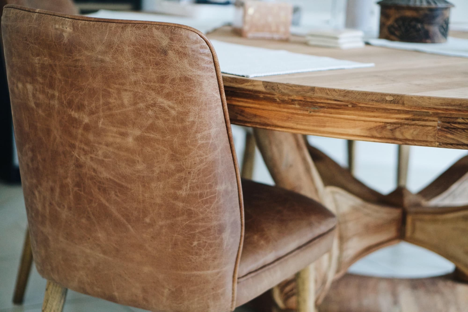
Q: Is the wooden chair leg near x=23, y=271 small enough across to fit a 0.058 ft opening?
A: no
